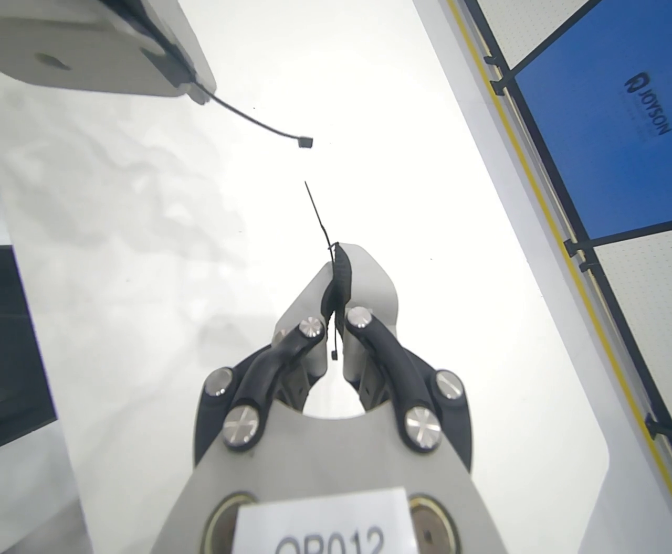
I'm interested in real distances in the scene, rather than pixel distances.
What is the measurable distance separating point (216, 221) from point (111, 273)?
0.086 meters

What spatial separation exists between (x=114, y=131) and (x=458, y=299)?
16.05 inches

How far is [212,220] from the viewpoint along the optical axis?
0.214 m

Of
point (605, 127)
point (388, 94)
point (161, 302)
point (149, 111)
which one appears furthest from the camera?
point (605, 127)

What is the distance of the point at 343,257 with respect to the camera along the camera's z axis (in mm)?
109

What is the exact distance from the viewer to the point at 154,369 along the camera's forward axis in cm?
17.1

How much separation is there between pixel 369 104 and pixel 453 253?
0.246m

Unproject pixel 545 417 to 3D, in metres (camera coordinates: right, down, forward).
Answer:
(0.303, 0.224, 0.343)

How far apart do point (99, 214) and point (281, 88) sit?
232 millimetres

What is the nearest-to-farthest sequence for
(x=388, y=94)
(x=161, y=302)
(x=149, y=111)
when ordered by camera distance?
1. (x=161, y=302)
2. (x=149, y=111)
3. (x=388, y=94)

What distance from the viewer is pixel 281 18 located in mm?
309

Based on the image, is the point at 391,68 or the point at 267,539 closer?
the point at 267,539

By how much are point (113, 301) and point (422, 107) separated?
1.576 feet

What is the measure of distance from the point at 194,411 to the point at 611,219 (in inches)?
108.35

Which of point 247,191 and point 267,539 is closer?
point 267,539

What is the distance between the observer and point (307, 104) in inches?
11.60

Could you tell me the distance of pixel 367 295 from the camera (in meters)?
0.094

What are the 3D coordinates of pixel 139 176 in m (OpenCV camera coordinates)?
(-0.167, -0.075, 0.198)

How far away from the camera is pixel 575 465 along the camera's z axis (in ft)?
1.136

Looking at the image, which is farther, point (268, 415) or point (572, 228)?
point (572, 228)

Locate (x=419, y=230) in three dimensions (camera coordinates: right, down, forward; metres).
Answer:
(0.112, -0.047, 0.323)

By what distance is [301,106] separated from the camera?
11.38 inches

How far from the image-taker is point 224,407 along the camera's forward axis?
6.6 cm
